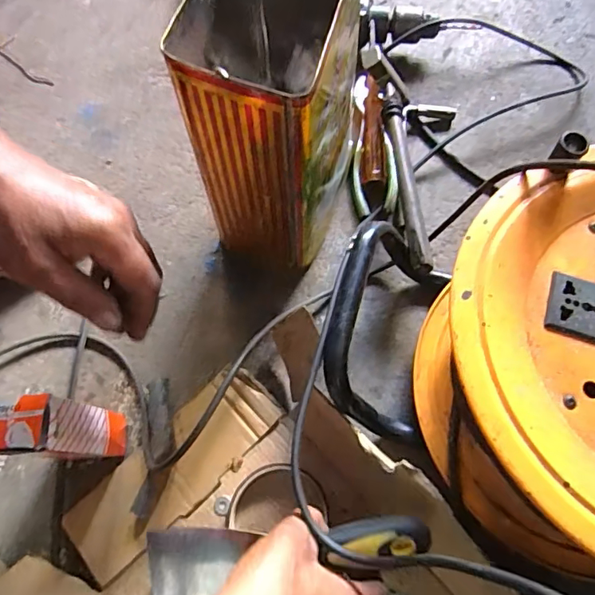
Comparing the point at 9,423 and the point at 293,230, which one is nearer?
the point at 9,423

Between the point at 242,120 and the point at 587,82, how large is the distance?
0.489 meters

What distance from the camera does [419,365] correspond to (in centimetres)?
46.2

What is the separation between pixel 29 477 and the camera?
0.478 m

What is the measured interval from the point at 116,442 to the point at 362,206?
0.333 metres

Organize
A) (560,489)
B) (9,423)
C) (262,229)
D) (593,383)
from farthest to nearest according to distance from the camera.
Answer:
(262,229)
(9,423)
(593,383)
(560,489)

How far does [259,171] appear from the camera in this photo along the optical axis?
0.386 metres

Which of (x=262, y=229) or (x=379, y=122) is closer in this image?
(x=262, y=229)

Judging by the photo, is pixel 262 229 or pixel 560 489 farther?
pixel 262 229

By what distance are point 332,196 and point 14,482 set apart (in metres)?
0.418

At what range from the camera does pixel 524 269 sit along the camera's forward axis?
0.328 meters

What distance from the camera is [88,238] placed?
293 mm

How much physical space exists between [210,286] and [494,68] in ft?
1.481

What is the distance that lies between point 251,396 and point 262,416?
0.020 metres

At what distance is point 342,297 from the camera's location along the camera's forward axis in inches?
15.63

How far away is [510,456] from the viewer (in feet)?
0.908

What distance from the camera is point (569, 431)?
0.290 meters

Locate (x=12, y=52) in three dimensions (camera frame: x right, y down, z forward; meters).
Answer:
(-0.380, -0.328, 0.681)

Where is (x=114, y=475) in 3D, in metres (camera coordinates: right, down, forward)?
(-0.159, 0.155, 0.455)

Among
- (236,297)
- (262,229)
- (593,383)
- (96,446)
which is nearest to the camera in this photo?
(593,383)

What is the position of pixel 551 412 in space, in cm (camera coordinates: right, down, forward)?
(14.9, 6.7, 29.4)

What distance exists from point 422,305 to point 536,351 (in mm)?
198

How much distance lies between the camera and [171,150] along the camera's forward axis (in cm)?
60.1
